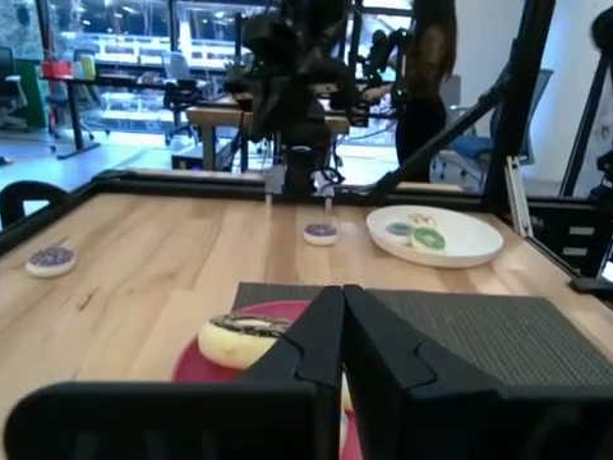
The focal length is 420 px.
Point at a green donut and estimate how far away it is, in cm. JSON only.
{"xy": [427, 235], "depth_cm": 59.7}
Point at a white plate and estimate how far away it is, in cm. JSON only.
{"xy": [473, 237], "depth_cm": 61.8}
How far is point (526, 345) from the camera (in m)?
0.396
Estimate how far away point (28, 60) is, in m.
3.906
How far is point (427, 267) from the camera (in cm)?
54.1
